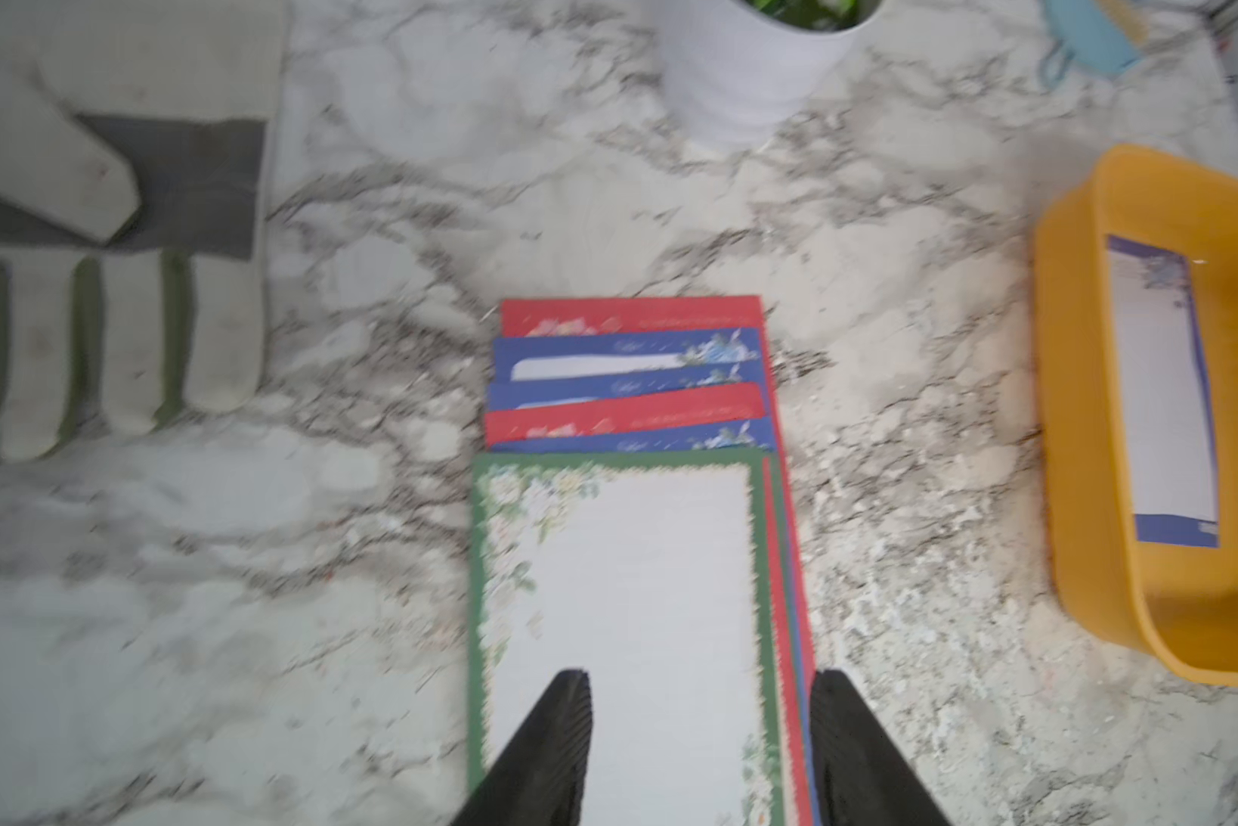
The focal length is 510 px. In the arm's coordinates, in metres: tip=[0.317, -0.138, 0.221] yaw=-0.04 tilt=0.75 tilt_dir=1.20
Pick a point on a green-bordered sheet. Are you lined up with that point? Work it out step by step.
Green-bordered sheet: at (631, 582)
Spot straight below the gripper: (592, 582)
Offset right in the image ≈ 0.022 m
Offset up in the image ≈ 0.000 m
Image right, in the arm's axes = (cos(yaw), sin(yaw)) = (cos(-0.04), sin(-0.04)) = (0.999, -0.040)
Image up, in the arm's axes = (-sin(yaw), cos(yaw)) = (0.040, 0.999)
Move = offset right · image right + offset up · image up = 0.022 · (0.999, -0.040) + 0.000 · (0.040, 0.999) = (0.022, -0.001) m
New position = tip + move = (0.317, -0.138) + (0.022, -0.001) = (0.339, -0.139) m
Distance to move = √(0.022² + (-0.001)²) = 0.022 m
Lined up (within 0.02 m)? 0.022 ≥ 0.02, so no
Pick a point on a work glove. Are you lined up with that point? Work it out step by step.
Work glove: at (113, 276)
Spot straight below the gripper: (592, 582)
Offset right in the image ≈ -0.237 m
Offset up in the image ≈ 0.142 m
Image right, in the arm's axes = (cos(yaw), sin(yaw)) = (cos(-0.04), sin(-0.04)) = (0.999, -0.040)
Image up, in the arm's axes = (-sin(yaw), cos(yaw)) = (0.040, 0.999)
Move = offset right · image right + offset up · image up = -0.237 · (0.999, -0.040) + 0.142 · (0.040, 0.999) = (-0.231, 0.151) m
New position = tip + move = (0.317, -0.138) + (-0.231, 0.151) = (0.086, 0.013) m
Distance to move = √((-0.231)² + 0.151²) = 0.276 m
Lined up (within 0.02 m)? 0.276 ≥ 0.02, so no
